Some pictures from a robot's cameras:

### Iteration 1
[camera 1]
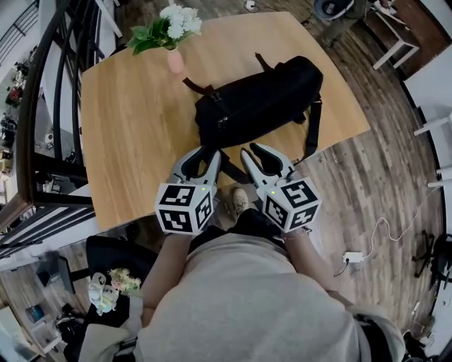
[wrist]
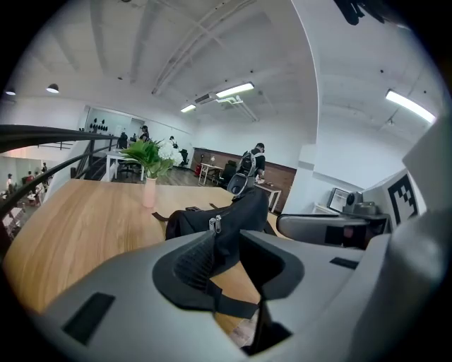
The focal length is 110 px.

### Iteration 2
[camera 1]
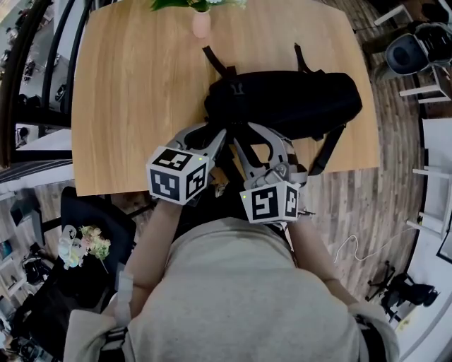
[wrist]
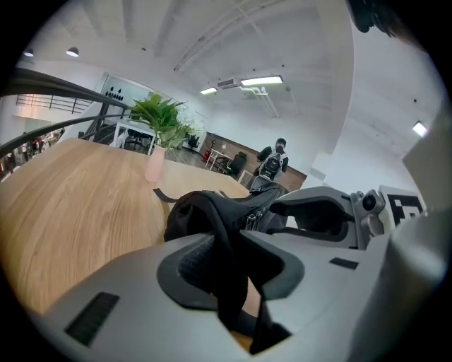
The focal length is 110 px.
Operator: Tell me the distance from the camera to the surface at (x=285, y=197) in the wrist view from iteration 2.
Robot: 12 centimetres
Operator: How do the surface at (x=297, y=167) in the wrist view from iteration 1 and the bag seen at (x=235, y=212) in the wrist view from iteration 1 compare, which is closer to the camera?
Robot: The bag seen at (x=235, y=212) in the wrist view from iteration 1
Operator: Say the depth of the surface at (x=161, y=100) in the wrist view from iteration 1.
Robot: 393 centimetres
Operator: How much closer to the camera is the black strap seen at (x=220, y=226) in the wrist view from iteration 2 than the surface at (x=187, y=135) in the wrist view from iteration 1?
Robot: 510 centimetres
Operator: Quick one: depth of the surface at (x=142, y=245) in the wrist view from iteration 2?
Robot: 15 centimetres
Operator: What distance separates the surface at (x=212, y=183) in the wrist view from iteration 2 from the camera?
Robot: 63 centimetres
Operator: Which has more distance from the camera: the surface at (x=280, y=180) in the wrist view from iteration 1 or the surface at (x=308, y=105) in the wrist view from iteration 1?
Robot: The surface at (x=280, y=180) in the wrist view from iteration 1
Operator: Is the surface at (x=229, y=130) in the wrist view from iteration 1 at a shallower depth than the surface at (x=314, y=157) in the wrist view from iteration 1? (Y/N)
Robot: N
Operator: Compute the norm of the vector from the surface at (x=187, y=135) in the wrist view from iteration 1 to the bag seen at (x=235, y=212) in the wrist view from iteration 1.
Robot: 586 centimetres
